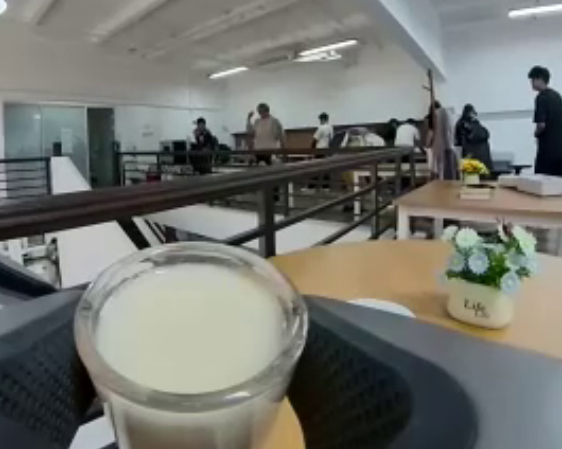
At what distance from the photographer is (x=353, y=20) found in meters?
5.32

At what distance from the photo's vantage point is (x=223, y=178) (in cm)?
99.7

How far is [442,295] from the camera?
71.6 centimetres

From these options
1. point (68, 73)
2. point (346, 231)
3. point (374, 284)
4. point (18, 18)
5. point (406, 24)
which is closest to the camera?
point (374, 284)

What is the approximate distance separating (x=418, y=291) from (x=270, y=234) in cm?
62.4

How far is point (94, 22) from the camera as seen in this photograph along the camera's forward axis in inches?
181.57

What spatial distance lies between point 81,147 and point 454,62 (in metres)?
7.58

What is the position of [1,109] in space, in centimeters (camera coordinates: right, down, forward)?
(-500.7, -189.2, 412.7)

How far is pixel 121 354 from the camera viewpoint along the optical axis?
69 millimetres

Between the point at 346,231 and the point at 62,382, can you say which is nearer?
the point at 62,382

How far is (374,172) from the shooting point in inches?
88.91

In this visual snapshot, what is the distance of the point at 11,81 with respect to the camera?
4126 mm

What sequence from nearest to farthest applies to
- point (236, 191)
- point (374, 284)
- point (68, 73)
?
point (374, 284) < point (236, 191) < point (68, 73)

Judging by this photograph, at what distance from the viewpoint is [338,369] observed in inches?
3.25

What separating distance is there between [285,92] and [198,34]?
2214 millimetres

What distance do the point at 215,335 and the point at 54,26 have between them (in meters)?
7.13

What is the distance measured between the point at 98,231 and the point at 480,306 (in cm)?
431.6

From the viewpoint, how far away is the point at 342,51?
6362 mm

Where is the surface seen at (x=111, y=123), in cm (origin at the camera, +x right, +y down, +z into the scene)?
(-340.6, -196.7, 565.2)

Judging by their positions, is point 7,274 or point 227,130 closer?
point 7,274

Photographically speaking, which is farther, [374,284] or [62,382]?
[374,284]

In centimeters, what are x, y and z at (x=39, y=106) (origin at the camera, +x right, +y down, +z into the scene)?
(-459.7, -211.2, 472.9)

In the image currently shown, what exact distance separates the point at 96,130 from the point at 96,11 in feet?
7.76
